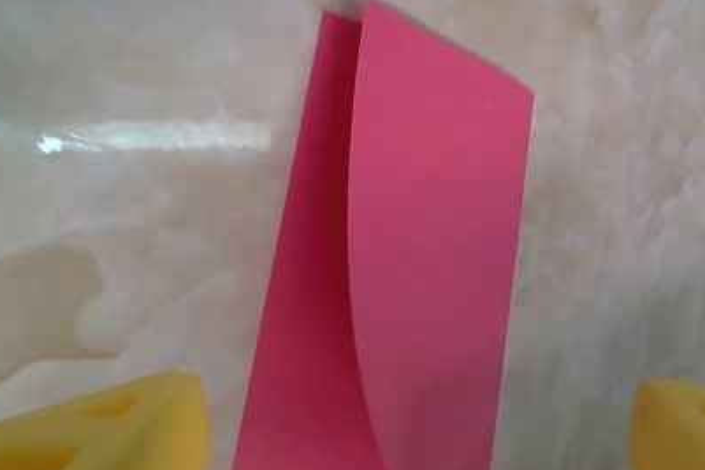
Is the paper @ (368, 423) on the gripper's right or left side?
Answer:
left
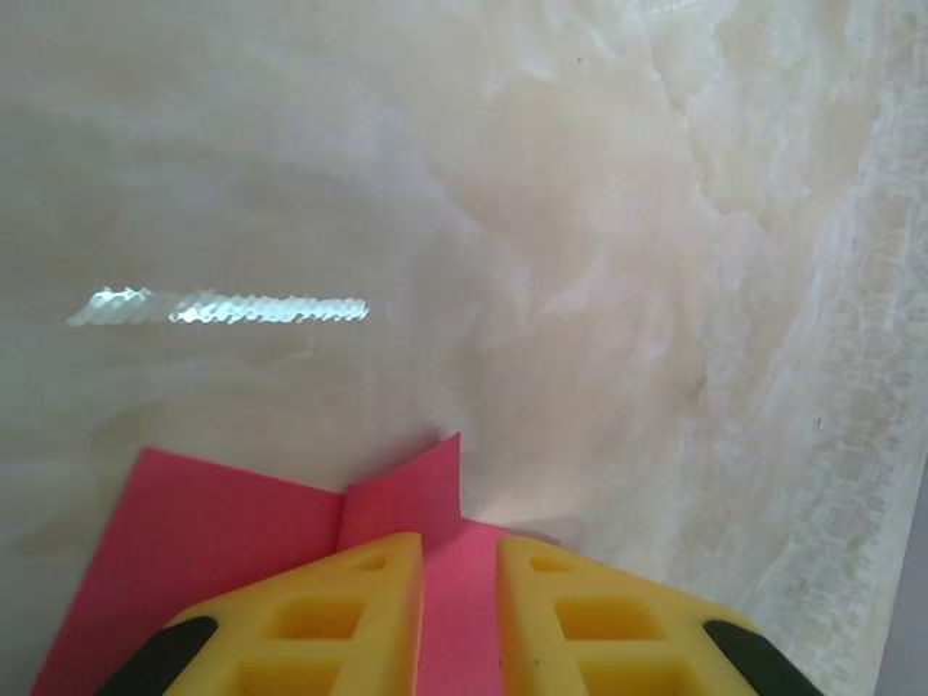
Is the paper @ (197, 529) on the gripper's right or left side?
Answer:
left
